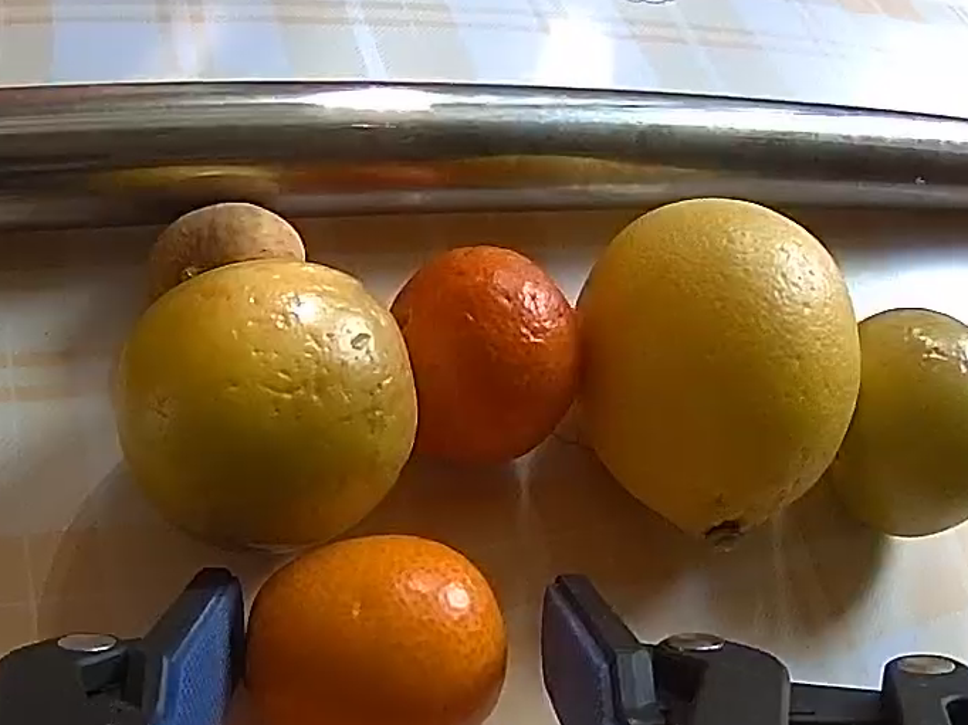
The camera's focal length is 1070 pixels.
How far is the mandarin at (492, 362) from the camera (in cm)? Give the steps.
Real size ≈ 3.7 cm
Edges: (471, 247), (511, 460)
Size in the image = √((511 - 471)² + (460 - 247)²) = 217 px
Depth = focal length · real size / size in the image = 1070 · 3.7 / 217 = 18.2 cm
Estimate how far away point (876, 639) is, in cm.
19.9
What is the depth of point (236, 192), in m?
0.199
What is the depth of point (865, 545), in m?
0.212
